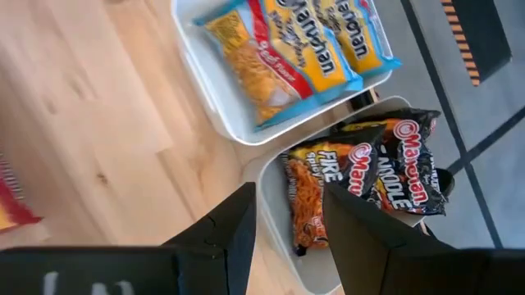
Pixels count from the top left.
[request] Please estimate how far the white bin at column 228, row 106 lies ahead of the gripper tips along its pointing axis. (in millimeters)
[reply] 195 mm
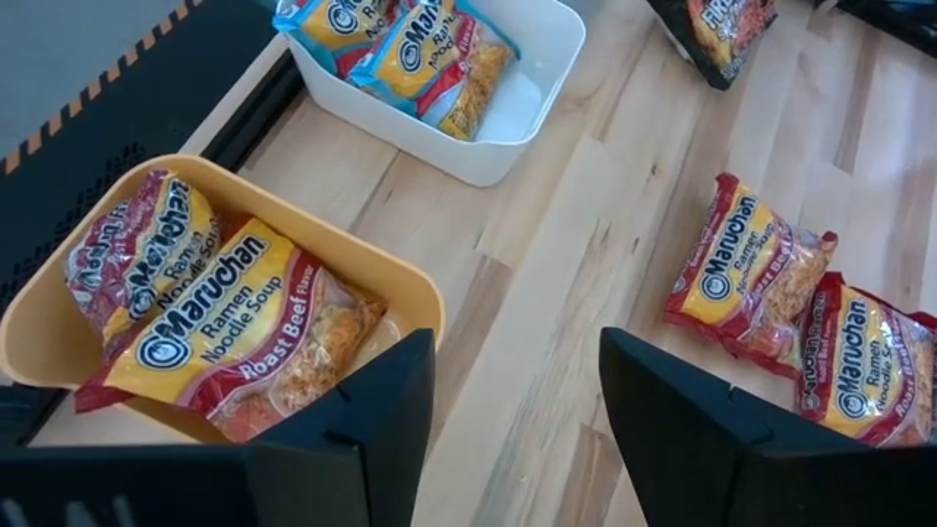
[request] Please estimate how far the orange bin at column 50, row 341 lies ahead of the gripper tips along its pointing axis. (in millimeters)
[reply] 125 mm
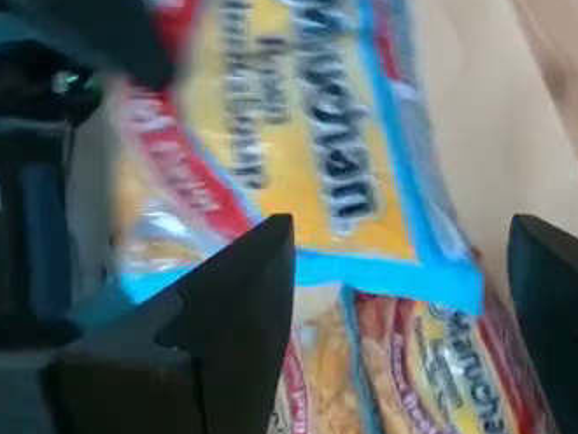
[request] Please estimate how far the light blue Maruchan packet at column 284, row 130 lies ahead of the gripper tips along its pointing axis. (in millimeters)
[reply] 50 mm
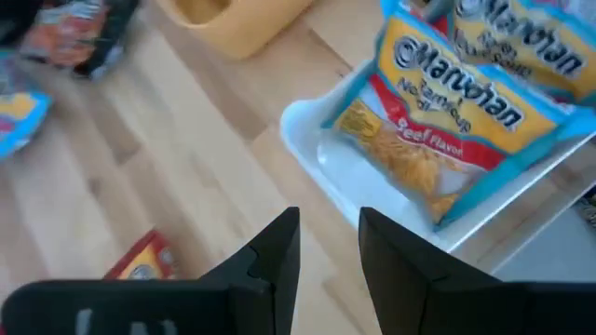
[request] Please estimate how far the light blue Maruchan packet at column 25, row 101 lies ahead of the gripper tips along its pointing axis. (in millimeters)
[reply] 261 mm
